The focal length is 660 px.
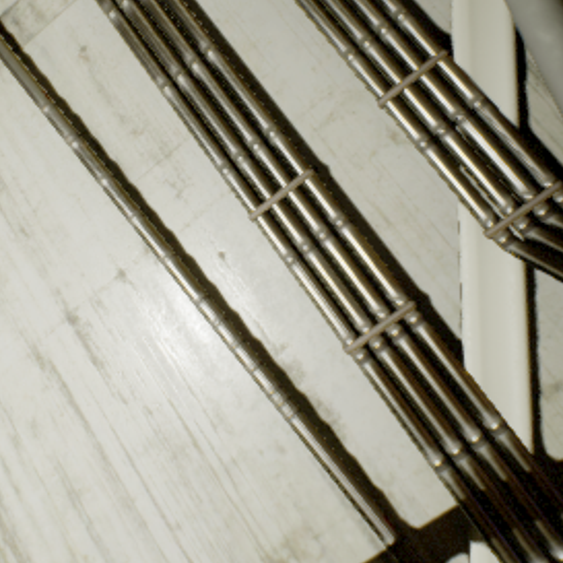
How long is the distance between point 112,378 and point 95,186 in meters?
1.14

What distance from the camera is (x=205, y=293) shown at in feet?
12.1

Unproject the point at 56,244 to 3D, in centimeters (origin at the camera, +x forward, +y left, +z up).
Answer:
(398, 139, 23)

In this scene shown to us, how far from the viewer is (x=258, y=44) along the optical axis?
3632mm

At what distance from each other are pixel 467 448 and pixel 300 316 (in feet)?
3.31

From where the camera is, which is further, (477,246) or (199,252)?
(199,252)

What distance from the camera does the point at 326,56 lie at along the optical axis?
3567 millimetres

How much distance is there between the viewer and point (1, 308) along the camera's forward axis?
4091mm

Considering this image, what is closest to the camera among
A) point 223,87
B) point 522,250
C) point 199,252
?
point 522,250

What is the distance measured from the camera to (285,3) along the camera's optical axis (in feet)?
11.7

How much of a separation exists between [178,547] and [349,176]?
2.27 meters

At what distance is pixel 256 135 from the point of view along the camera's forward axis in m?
3.55

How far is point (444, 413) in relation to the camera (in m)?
3.64

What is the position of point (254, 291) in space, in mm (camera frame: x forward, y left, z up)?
(3769, 164, -36)

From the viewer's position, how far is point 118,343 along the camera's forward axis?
13.0 feet

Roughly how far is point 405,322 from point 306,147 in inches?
41.8

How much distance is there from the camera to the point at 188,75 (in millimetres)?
3599

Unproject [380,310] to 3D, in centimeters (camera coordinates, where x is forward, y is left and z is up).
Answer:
(350, -48, -12)

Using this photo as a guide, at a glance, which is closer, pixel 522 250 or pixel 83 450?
pixel 522 250

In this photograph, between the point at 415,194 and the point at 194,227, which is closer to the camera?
the point at 415,194

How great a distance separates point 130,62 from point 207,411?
6.84ft

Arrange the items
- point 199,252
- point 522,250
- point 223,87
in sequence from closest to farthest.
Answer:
point 522,250 → point 223,87 → point 199,252

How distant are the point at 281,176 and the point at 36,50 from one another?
6.04 ft
